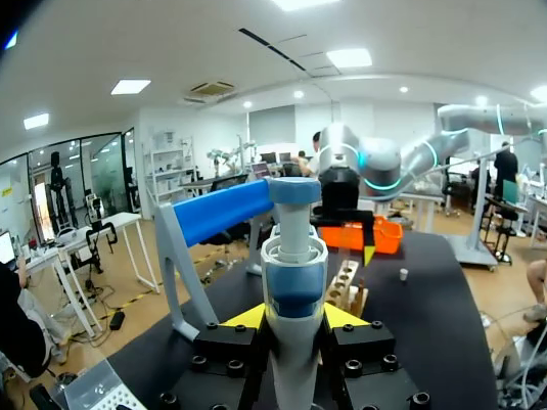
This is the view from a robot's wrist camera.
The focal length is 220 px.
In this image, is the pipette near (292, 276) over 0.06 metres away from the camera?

Yes.

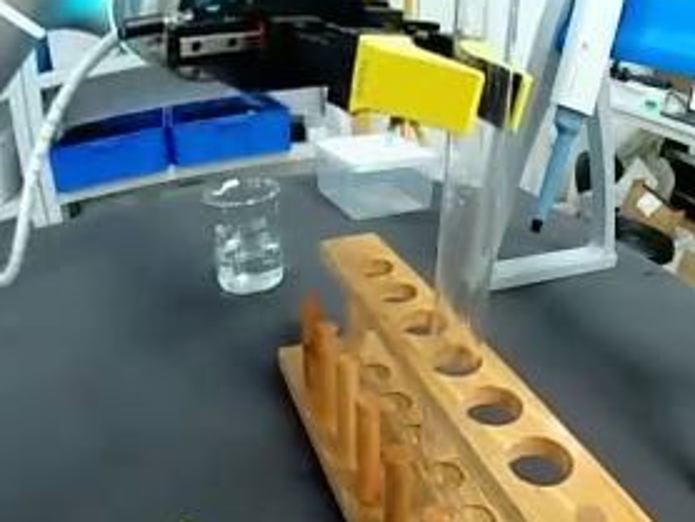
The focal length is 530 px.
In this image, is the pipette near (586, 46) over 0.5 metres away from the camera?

No.

